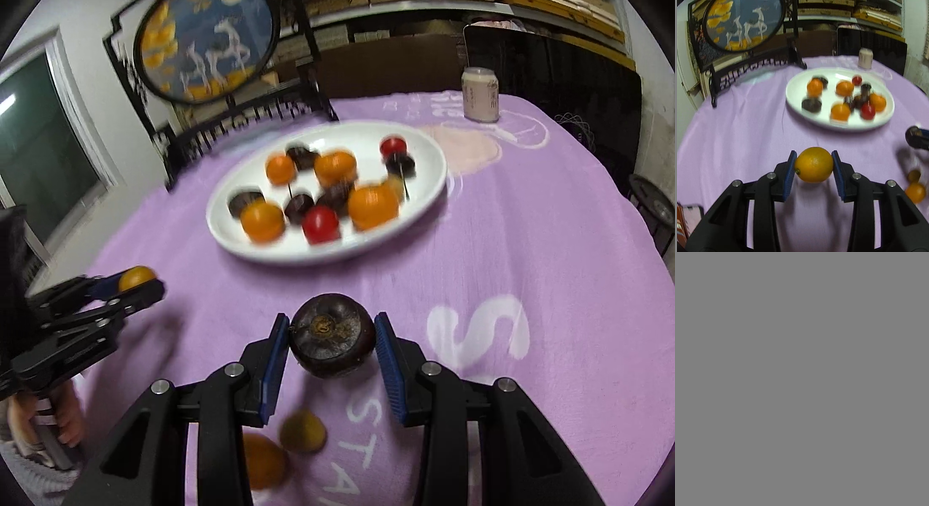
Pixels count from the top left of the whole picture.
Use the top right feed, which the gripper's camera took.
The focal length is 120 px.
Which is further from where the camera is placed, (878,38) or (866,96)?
(878,38)

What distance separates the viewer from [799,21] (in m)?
0.809

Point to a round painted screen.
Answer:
(741, 25)

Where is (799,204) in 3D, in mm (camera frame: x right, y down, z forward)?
(-7, 101, 130)

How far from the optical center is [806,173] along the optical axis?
0.098 m

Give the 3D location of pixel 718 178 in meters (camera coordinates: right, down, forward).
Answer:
(-0.151, 0.091, 0.155)

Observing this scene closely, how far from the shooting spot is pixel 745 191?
0.221ft

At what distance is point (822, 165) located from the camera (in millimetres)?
98

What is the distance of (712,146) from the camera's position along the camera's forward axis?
20.4 centimetres

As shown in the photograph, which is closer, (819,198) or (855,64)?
(819,198)

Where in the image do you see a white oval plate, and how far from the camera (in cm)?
[794, 91], 27.1 cm

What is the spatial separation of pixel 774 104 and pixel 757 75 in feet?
0.849

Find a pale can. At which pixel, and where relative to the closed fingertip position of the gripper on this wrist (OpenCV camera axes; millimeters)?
(866,58), offset (248, -319, 260)

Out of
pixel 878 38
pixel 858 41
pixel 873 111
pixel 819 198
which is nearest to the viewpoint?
pixel 819 198

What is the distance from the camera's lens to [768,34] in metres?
0.332

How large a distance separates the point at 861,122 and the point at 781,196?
0.199 m

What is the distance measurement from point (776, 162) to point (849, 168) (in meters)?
0.121

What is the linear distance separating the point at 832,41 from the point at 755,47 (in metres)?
0.896

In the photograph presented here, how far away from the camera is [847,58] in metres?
0.535

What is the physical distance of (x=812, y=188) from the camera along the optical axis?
14.4cm
